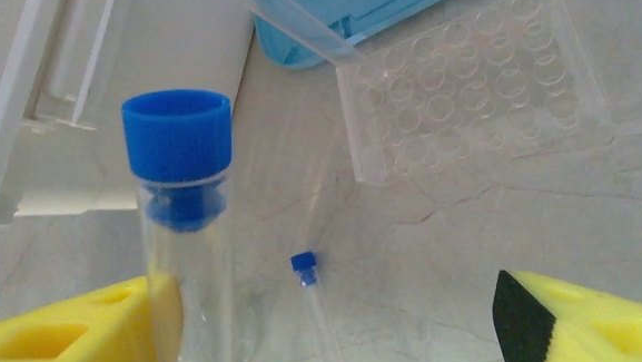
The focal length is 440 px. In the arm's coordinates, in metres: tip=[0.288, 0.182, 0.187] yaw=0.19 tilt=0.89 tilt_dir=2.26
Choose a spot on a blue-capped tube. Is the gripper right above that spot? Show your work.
Blue-capped tube: at (178, 134)
Where the gripper would land: (501, 272)
Offset right in the picture ≈ 0.004 m
Offset up in the picture ≈ 0.023 m
Picture right, in the arm's axes = (cos(yaw), sin(yaw)) = (cos(0.19), sin(0.19)) = (0.982, 0.189)
Picture up, in the arm's axes = (-sin(yaw), cos(yaw)) = (-0.189, 0.982)
Move = offset right × picture right + offset up × picture up = 0.004 × (0.982, 0.189) + 0.023 × (-0.189, 0.982) = (0.000, 0.023) m
Goal = tip + move = (0.288, 0.182) + (0.000, 0.023) = (0.288, 0.205) m
Distance to move = √(0.000² + 0.023²) = 0.023 m
Lined up (within 0.02 m)? 0.023 ≥ 0.02, so no
